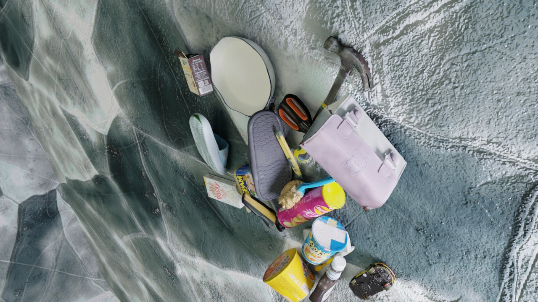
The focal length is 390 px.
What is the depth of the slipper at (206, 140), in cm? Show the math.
Edge pixels: (189, 121), (226, 164)
True size parallel to the image plane ≈ 17.2 cm
Apparent size = √((226 - 189)² + (164 - 121)²) = 57 px
Distance from the camera = focal length · true size / apparent size = 390 · 17.2 / 57 = 117.7 cm
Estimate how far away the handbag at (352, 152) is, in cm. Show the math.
Edge pixels: (319, 113), (394, 188)
True size parallel to the image plane ≈ 21.2 cm
Apparent size = √((394 - 319)² + (188 - 113)²) = 106 px
Distance from the camera = focal length · true size / apparent size = 390 · 21.2 / 106 = 78.0 cm
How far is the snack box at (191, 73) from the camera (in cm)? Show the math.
Edge pixels: (182, 51), (200, 96)
True size parallel to the image plane ≈ 13.2 cm
Apparent size = √((200 - 182)² + (96 - 51)²) = 48 px
Distance from the camera = focal length · true size / apparent size = 390 · 13.2 / 48 = 107.2 cm
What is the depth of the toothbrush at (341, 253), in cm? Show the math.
Edge pixels: (314, 269), (354, 245)
True size parallel to the image plane ≈ 13.0 cm
Apparent size = √((354 - 314)² + (269 - 245)²) = 47 px
Distance from the camera = focal length · true size / apparent size = 390 · 13.0 / 47 = 107.9 cm
